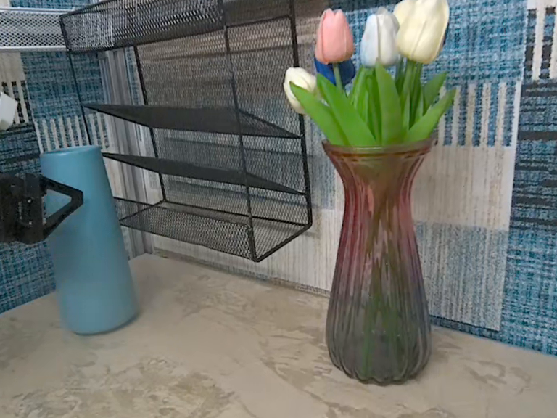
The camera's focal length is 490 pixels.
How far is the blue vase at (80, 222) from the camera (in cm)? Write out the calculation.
True size ~ 21.6 cm
Opposite edges: (65, 149), (104, 332)
Size in the image = sqrt((104 - 65)**2 + (332 - 149)**2) = 187 px
Distance from the camera = focal length * true size / size in the image = 490 * 21.6 / 187 = 56.6 cm
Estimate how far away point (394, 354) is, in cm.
46.1
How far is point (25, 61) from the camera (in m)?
0.770
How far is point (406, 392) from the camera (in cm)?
46.0
